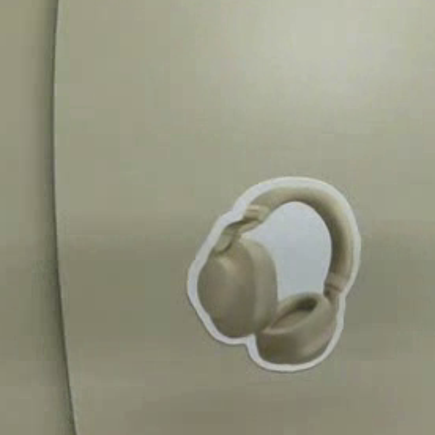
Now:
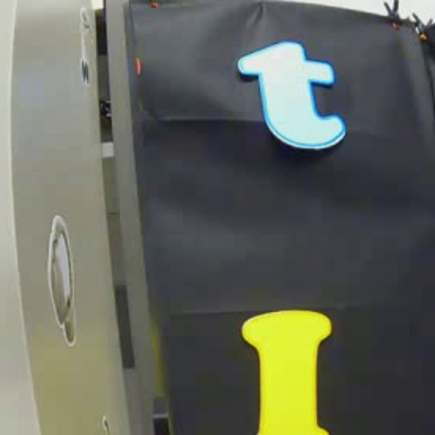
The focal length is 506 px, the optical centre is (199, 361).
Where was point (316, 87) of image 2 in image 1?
out of view
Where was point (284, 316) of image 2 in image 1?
out of view
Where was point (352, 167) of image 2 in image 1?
out of view
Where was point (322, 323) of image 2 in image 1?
out of view
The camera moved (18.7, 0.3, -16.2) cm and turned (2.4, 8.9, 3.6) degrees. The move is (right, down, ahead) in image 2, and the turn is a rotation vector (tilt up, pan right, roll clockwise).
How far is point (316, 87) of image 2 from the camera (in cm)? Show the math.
Match in image 1: out of view, so can't triangulate
Depth: about 80.2 cm
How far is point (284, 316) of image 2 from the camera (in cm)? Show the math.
Match in image 1: out of view, so can't triangulate
Depth: about 83.9 cm
